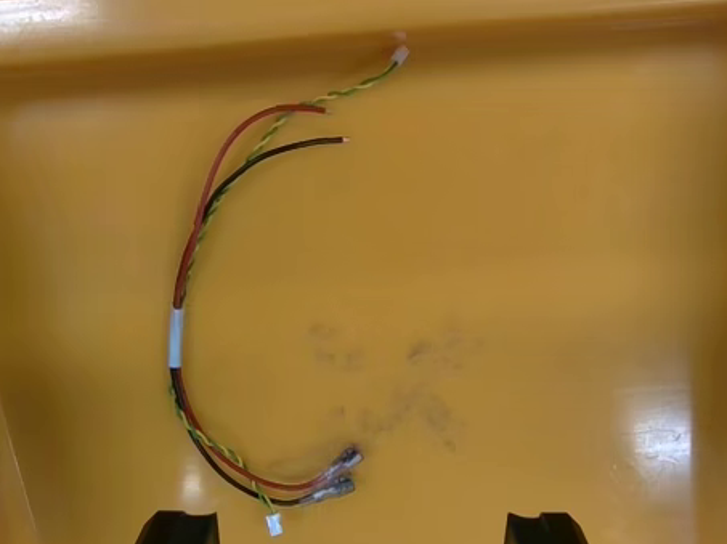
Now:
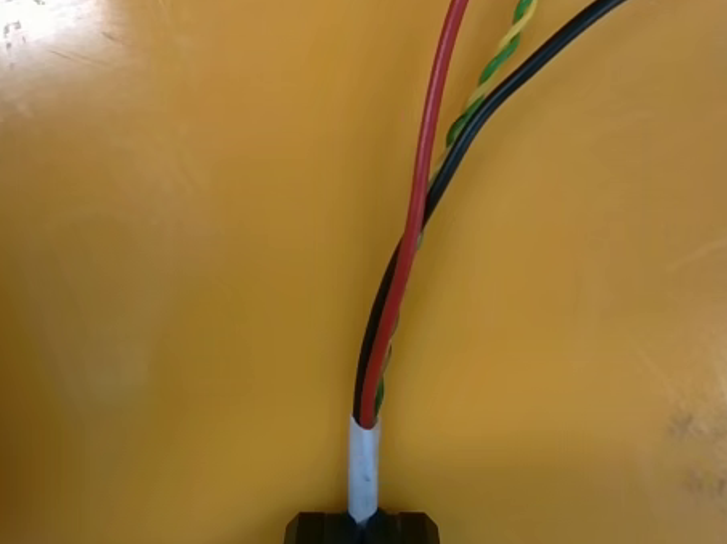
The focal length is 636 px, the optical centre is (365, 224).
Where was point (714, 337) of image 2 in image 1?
[327, 295]
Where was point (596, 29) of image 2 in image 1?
[282, 173]
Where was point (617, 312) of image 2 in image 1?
[288, 279]
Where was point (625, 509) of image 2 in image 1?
[292, 363]
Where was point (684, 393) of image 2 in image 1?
[315, 316]
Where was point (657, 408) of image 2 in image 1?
[304, 321]
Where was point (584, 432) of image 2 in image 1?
[275, 327]
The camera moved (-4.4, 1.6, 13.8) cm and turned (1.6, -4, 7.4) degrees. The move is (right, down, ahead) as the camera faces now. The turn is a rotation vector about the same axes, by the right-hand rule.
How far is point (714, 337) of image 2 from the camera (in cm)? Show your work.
Match in image 1: (327, 295)
Lens distortion: small
Without the rotation = (327, 295) rotated by (-1.6, 4, -7.4) degrees = (382, 314)
Parallax in x = 382 - 714 = -332 px
Pixels from centre = 382 - 365 = 17 px
Depth = (focal length * move right - pixels from centre * move ahead) / parallax = (636 * (-4.4) - 17 * 13.8) / (-332) = (-2798.4 - 234.6) / (-332) = -3033 / (-332) = 9.1 cm
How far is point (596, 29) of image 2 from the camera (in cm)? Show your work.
Match in image 1: (282, 173)
Lens distortion: small
Without the rotation = (282, 173) rotated by (-1.6, 4, -7.4) degrees = (322, 199)
Parallax in x = 322 - 596 = -274 px
Pixels from centre = 322 - 365 = -43 px
Depth = (focal length * move right - pixels from centre * move ahead) / parallax = (636 * (-4.4) - (-43) * 13.8) / (-274) = (-2798.4 - (-593.4)) / (-274) = -2205 / (-274) = 8.0 cm
